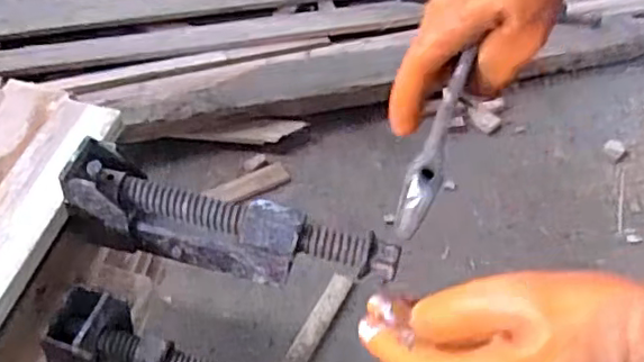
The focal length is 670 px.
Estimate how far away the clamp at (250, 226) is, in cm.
45.7
